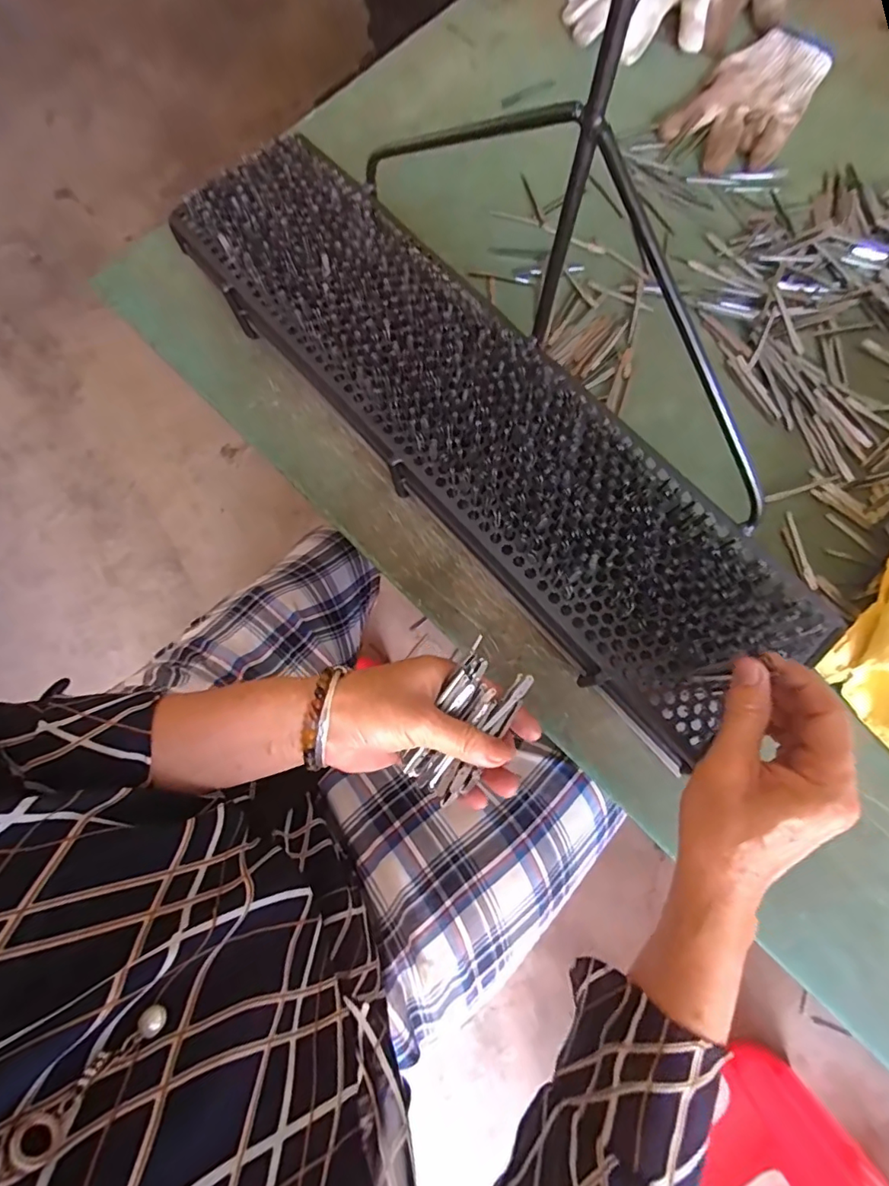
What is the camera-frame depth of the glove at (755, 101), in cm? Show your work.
Edge pixels: (824, 49), (703, 171)
Actual size parallel to the image plane ≈ 17.5 cm
Size in pixels = √((824 − 703)² + (171 − 49)²) = 172 px
Focal length ≈ 500 px
Distance = focal length × actual size ÷ size in pixels = 500 × 17.5 ÷ 172 = 50.9 cm
